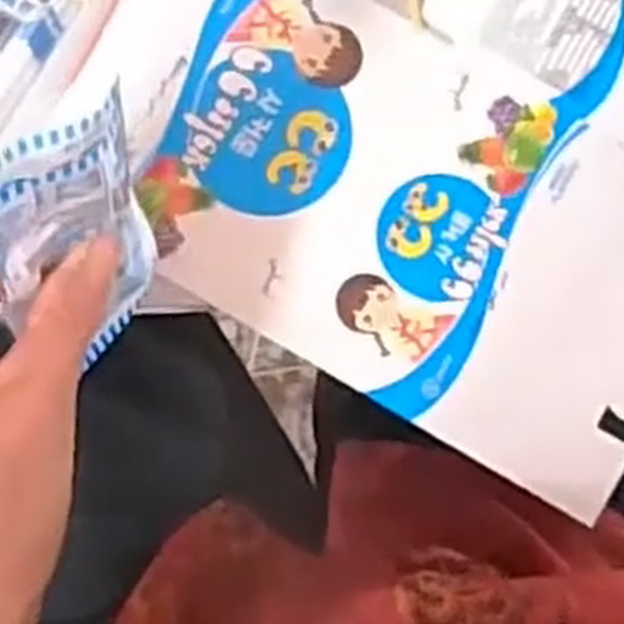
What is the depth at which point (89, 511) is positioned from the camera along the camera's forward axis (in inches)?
21.47

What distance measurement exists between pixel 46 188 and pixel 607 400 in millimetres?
248

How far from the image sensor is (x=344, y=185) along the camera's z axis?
0.453 m

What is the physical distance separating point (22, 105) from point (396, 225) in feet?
0.503

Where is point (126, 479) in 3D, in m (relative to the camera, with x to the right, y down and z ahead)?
(-0.089, 0.080, 0.554)

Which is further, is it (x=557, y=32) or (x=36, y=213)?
(x=557, y=32)

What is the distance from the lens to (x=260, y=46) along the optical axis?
0.453 metres

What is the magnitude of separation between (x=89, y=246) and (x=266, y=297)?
0.118 meters

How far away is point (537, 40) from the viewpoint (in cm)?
45.8

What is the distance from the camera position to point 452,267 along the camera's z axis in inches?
17.75

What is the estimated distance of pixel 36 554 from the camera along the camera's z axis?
34.1 cm

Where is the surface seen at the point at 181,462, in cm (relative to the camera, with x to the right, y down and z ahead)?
(-6.4, 7.4, 56.8)

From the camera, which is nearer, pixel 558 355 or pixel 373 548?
pixel 558 355

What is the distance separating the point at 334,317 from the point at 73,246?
5.34 inches

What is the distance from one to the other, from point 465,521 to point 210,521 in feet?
0.415

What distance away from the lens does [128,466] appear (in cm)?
55.3

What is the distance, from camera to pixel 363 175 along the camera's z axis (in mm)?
453

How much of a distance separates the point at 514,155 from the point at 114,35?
166 millimetres

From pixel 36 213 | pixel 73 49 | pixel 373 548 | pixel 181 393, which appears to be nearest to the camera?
pixel 36 213

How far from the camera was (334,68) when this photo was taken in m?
0.453

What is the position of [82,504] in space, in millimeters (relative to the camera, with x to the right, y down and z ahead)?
(-108, 90, 543)

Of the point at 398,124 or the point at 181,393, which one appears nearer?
the point at 398,124

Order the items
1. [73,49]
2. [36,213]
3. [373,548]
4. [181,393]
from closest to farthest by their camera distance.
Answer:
[36,213] → [73,49] → [373,548] → [181,393]
